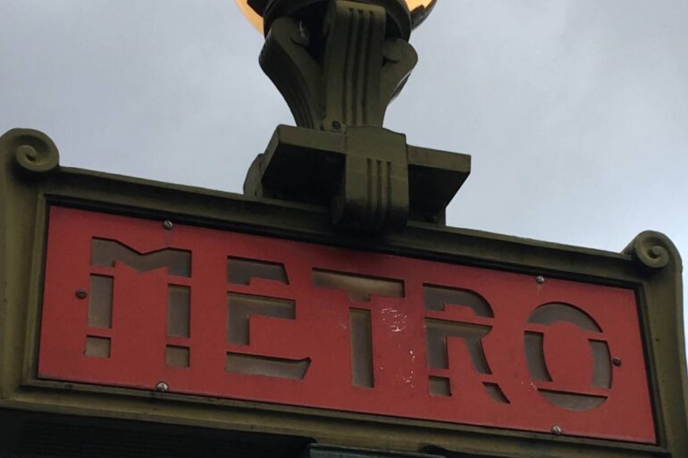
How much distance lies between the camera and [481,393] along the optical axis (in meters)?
3.16

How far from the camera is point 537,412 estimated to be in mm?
3187

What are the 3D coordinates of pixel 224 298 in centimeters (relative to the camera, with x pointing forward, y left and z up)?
(308, 28, -16)

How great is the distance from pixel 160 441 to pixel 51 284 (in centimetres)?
43

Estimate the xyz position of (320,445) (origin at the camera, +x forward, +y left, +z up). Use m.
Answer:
(2.90, 0.05, -0.48)

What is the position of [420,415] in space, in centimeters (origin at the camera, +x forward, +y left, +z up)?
(306, -18, -43)

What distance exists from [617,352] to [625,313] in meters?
0.13

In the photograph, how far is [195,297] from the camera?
306 cm

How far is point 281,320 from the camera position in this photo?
10.1 ft

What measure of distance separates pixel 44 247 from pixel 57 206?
0.42ft

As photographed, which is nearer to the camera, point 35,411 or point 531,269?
point 35,411

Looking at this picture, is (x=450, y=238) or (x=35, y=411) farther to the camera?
(x=450, y=238)

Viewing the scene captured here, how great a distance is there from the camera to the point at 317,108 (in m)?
3.47

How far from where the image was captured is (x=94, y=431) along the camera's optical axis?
2.86 m

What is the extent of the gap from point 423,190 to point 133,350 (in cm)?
88

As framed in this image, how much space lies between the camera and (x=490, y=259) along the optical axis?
3372 millimetres

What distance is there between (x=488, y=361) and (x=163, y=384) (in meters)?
0.81

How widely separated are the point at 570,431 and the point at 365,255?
655mm

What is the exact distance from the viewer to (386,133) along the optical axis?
10.8 ft

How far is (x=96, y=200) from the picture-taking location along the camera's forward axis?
3.11m
